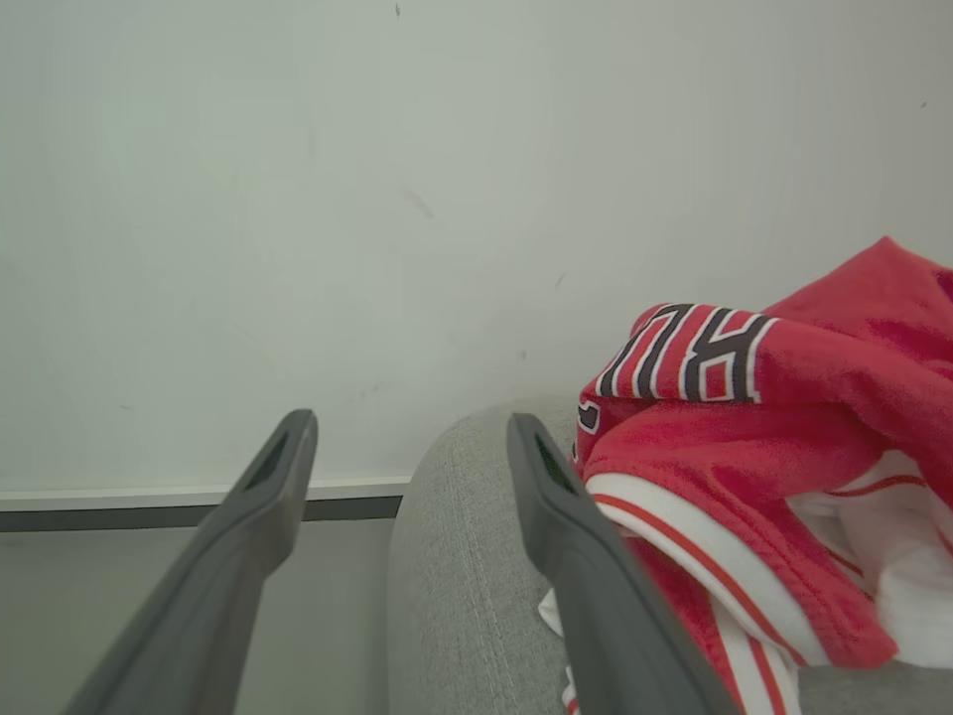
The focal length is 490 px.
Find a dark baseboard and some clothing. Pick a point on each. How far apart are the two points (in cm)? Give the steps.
Dark baseboard: pixel (373, 507), depth ≈ 69.5 cm
Clothing: pixel (814, 468), depth ≈ 14.7 cm
Gap across the image ≈ 23.1 cm
Depth gap = 69.5 − 14.7 = 54.8 cm
Total distance = √(gap across the image² + depth gap²) = √(23.1² + 54.8²) = 59.5 cm
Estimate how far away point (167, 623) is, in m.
0.062
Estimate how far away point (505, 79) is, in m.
0.442
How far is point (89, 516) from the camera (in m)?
0.665
